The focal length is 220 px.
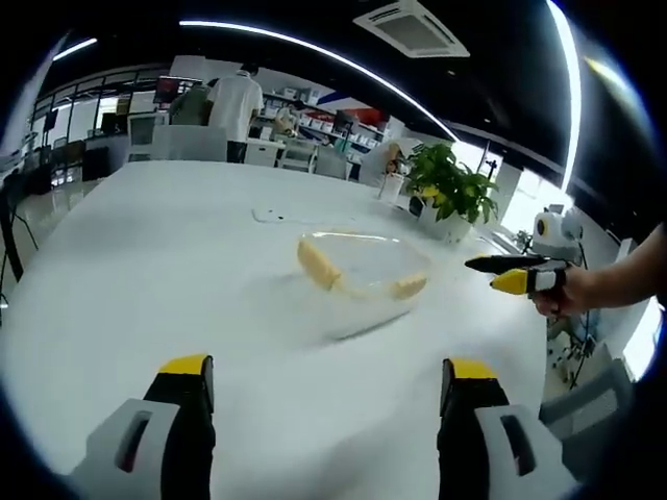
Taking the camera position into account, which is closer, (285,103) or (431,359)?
(431,359)

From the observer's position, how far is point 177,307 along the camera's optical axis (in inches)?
7.20

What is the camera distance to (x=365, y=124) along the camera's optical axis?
5.229m

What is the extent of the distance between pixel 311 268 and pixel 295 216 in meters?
0.301

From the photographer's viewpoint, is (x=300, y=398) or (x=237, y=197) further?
(x=237, y=197)

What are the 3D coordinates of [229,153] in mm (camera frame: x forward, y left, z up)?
(2054, 1108, 1145)

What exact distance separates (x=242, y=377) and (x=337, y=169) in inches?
106.28

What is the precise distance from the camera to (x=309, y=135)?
188.69 inches

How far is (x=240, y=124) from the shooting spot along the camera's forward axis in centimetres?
187.8

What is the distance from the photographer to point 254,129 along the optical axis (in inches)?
182.30

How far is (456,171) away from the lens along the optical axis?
0.622 metres

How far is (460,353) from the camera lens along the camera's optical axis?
0.247m

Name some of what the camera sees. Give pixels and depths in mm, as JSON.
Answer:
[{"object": "white table", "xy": [156, 271], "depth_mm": 209}, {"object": "potted plant", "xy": [450, 189], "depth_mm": 641}]

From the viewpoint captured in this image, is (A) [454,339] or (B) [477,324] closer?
(A) [454,339]

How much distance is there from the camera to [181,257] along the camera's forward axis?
0.808 feet

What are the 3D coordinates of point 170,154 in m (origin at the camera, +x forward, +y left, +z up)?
(0.847, 0.850, 0.547)

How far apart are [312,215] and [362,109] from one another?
609.4cm

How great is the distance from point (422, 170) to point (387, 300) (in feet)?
2.177
